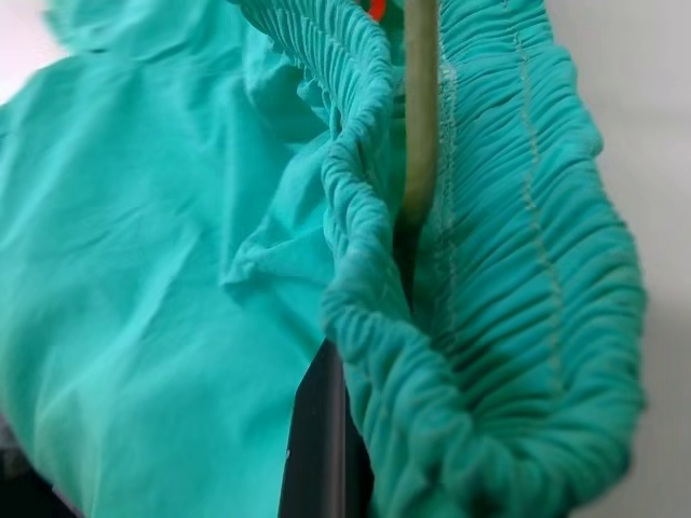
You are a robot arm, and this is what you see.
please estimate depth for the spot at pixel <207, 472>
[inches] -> About 4.4 inches
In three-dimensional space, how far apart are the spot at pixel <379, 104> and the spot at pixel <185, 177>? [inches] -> About 4.6 inches
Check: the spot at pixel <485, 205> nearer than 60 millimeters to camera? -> No
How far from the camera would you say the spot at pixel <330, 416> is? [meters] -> About 0.063 meters
